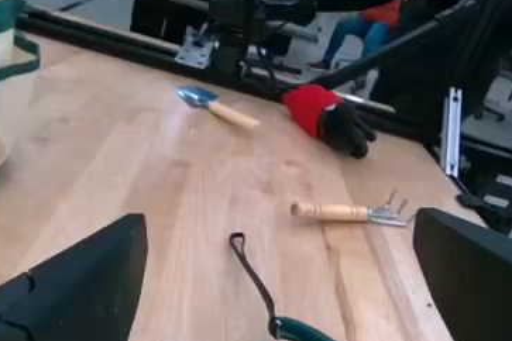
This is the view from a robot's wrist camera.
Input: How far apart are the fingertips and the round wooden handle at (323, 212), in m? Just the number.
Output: 0.356
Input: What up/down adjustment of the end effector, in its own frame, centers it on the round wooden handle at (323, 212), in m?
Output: down by 0.160
